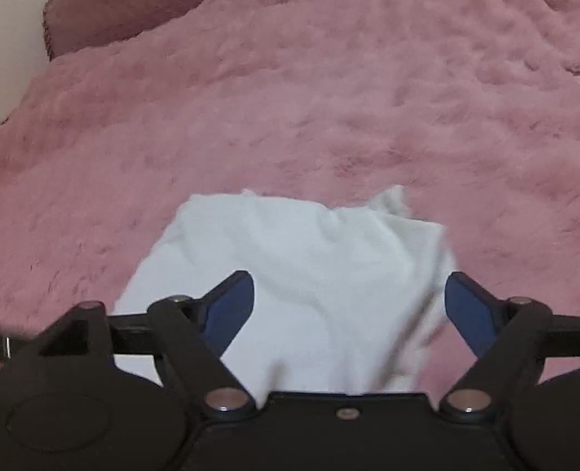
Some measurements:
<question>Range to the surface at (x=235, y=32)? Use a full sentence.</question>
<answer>The estimated depth of the surface at (x=235, y=32) from the camera is 36.5 inches.</answer>
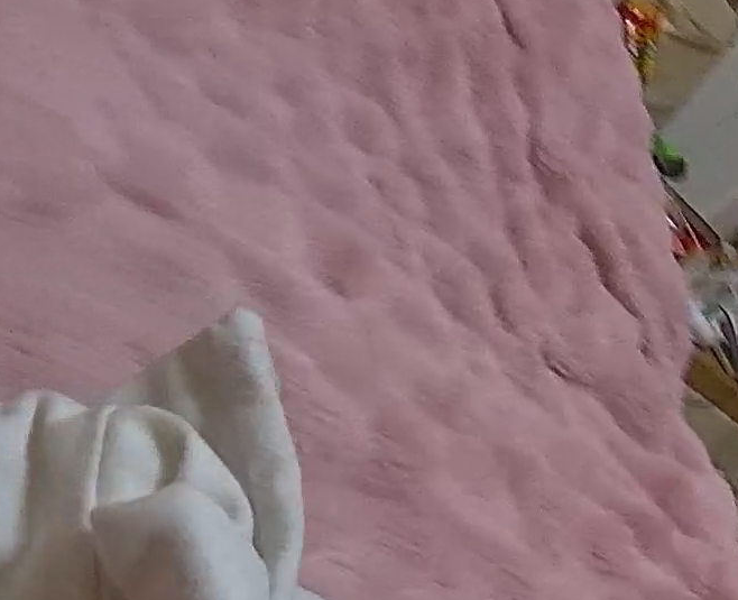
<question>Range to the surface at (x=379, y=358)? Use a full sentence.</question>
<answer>The estimated depth of the surface at (x=379, y=358) from the camera is 19.8 inches.</answer>
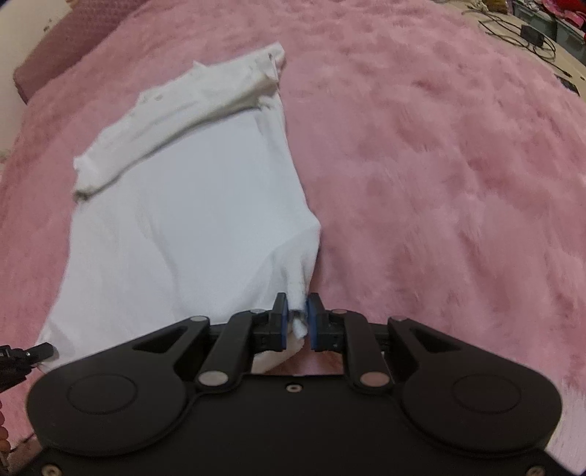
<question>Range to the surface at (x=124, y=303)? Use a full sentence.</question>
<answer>The estimated depth of the surface at (x=124, y=303) from the camera is 9.7 inches.</answer>
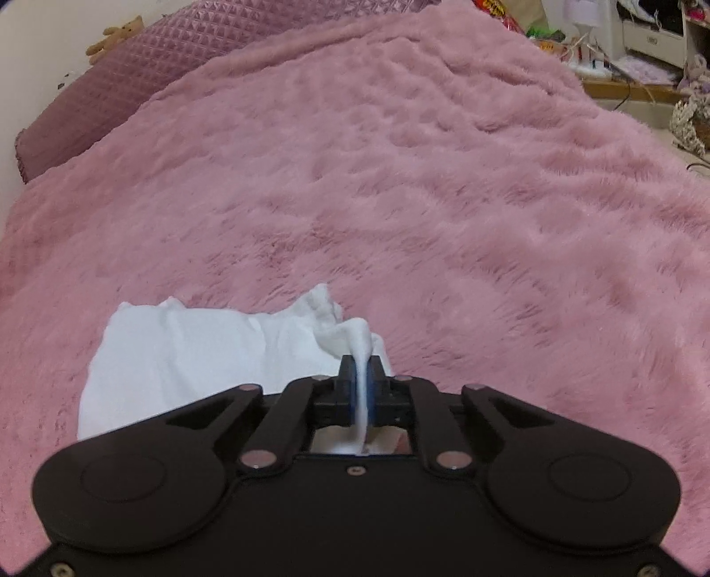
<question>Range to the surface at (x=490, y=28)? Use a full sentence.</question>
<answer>The estimated depth of the surface at (x=490, y=28) from the camera is 22.1 inches.</answer>
